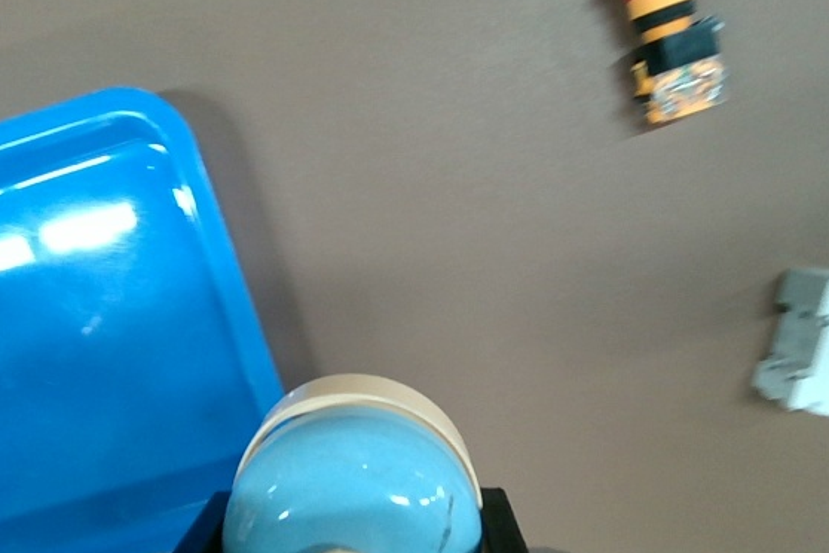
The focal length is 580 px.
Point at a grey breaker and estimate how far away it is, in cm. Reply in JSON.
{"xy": [814, 345], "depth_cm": 30.9}
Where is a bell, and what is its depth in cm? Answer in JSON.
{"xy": [363, 480], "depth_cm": 11.7}
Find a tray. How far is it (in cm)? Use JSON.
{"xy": [51, 330], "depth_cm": 33.7}
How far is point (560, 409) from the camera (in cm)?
35.1
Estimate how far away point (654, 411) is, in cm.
35.1
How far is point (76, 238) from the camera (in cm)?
32.6
